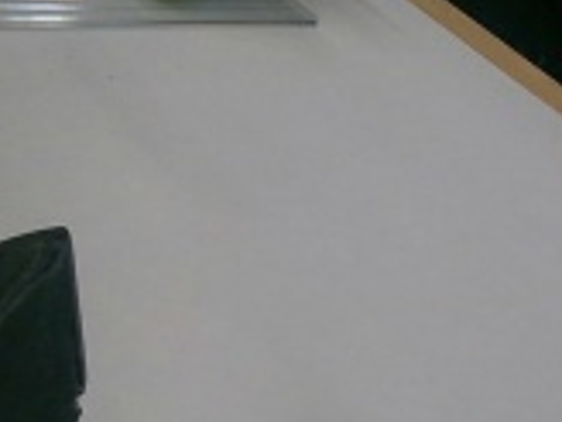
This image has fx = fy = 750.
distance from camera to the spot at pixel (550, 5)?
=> 167 cm.
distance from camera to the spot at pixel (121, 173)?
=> 29 cm.
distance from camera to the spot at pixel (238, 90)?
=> 36 cm.
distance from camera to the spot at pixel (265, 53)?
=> 40 cm.
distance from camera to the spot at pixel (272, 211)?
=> 30 cm.
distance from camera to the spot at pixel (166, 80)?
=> 35 cm.
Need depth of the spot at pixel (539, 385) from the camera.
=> 27 cm.
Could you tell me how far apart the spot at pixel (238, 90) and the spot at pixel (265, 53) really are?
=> 5 cm.
